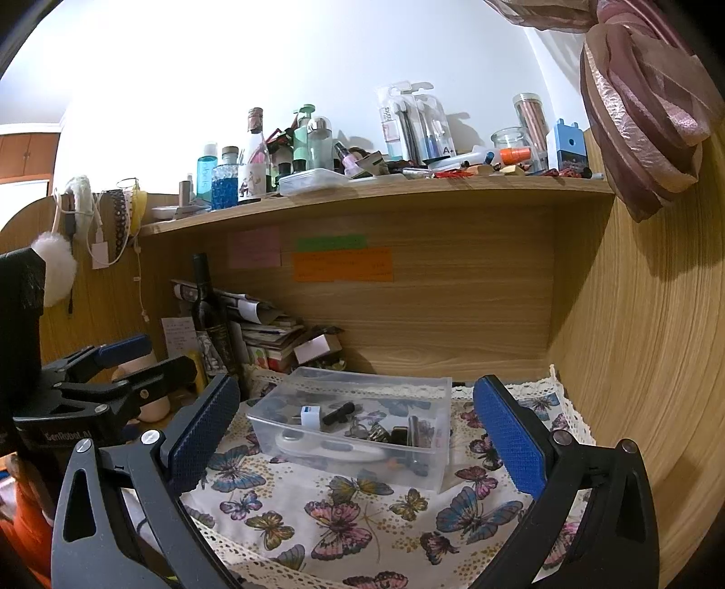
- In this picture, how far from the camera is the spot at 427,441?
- Approximately 360 millimetres.
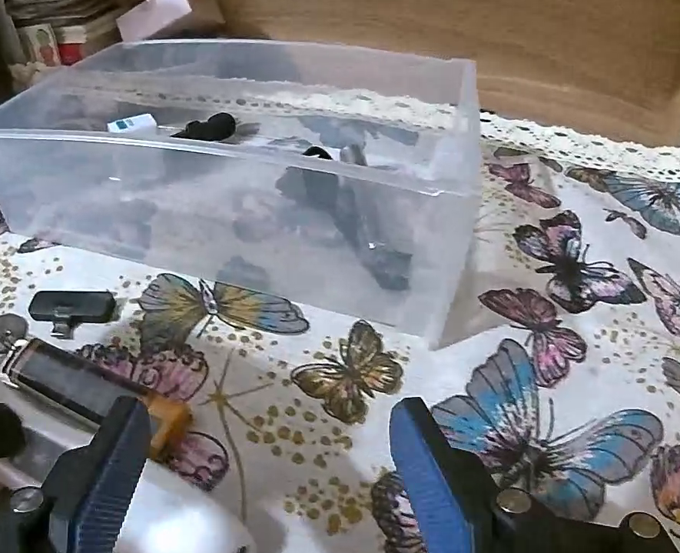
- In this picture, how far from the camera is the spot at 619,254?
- Approximately 249 millimetres.
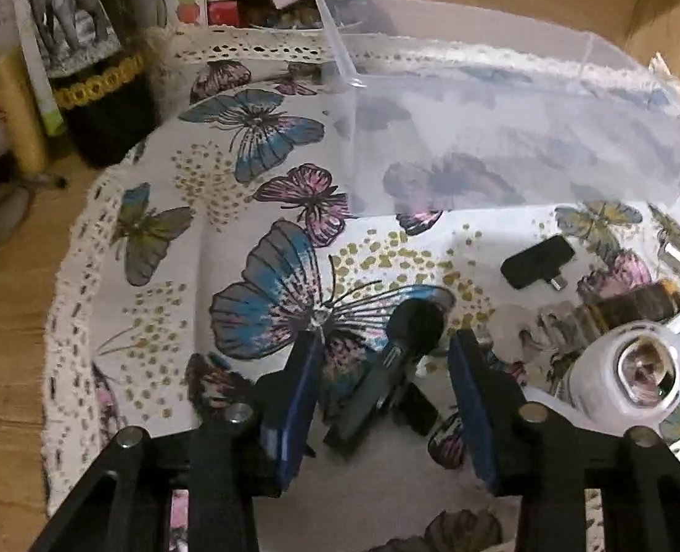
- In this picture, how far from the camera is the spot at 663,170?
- Approximately 176 millimetres.
